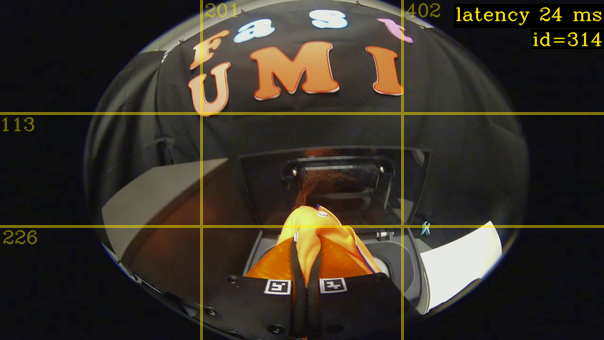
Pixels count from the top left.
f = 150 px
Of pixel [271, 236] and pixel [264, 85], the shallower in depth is pixel [271, 236].
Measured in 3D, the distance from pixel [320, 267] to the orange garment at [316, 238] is 4.3 centimeters.
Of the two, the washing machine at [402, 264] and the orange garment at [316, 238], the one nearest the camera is the orange garment.
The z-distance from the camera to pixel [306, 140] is 66.0 centimeters.
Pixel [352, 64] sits 46.8 centimeters from the camera.
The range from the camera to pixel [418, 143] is 60.5 centimeters.
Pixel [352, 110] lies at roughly 57.5 centimeters from the camera.
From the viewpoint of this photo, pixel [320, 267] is 8.7 centimeters away.
